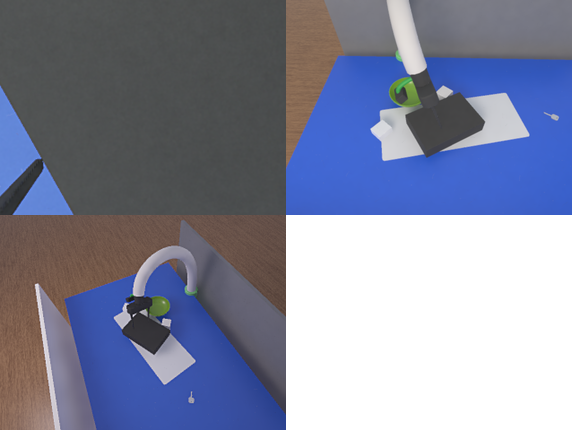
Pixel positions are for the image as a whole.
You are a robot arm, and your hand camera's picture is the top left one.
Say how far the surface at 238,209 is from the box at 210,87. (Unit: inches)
roughly 2.8 in
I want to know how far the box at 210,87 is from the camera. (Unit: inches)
The camera is 5.9 in from the box at 210,87.
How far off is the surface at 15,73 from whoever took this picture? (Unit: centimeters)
Its depth is about 17.7 cm.
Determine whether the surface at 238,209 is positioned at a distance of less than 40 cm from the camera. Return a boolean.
true
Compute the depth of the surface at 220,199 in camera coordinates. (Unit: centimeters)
Close to 18.2 cm.
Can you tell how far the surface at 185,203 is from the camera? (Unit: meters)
Roughly 0.191 m from the viewpoint.
